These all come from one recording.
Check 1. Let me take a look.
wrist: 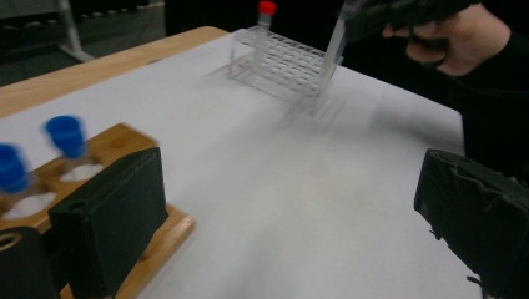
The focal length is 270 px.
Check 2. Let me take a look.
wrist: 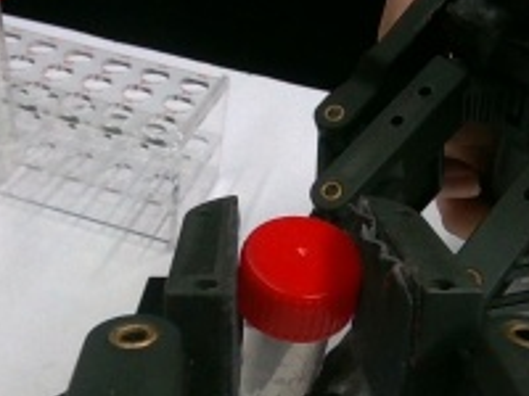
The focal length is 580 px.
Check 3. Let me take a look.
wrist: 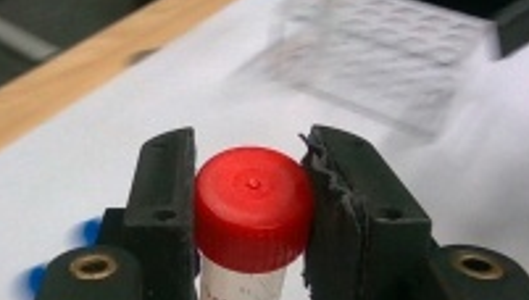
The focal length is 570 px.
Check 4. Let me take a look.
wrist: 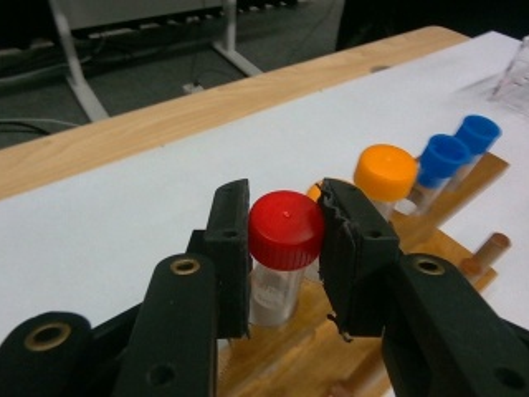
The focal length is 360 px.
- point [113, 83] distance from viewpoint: 63in
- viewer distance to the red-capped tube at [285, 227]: 4in
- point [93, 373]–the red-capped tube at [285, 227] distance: 2in
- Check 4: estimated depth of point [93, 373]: 2in
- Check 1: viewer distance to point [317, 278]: 9in
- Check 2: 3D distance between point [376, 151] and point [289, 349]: 2in
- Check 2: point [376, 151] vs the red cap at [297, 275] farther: Point [376, 151]
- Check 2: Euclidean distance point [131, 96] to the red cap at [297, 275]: 9in
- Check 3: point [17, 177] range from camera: 16in
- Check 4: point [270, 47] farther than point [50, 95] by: 20in
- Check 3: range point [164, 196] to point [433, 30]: 17in
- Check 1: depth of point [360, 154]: 14in
